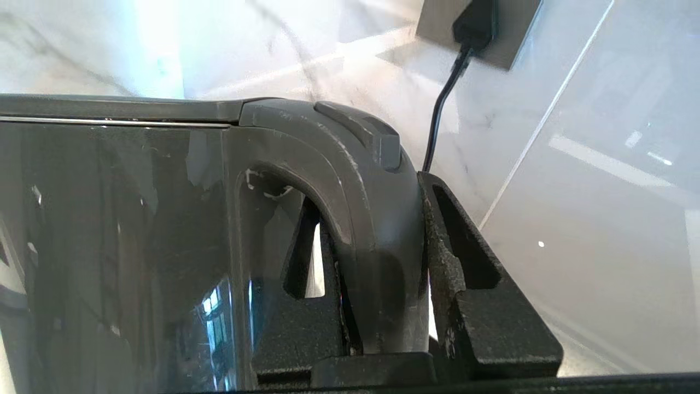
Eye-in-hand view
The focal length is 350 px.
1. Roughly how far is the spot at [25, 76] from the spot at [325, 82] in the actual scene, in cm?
about 35.6 centimeters
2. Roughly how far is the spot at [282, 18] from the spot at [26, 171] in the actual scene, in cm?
about 27.6 centimeters
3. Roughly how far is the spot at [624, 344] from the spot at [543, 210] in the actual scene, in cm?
about 14.9 centimeters
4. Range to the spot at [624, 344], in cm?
about 31.6 centimeters
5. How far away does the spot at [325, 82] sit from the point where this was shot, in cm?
about 35.5 centimeters
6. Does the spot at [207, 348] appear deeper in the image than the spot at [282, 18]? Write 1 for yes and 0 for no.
0
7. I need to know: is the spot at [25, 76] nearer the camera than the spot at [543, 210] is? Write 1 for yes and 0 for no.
0
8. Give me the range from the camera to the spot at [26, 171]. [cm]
about 13.6 centimeters
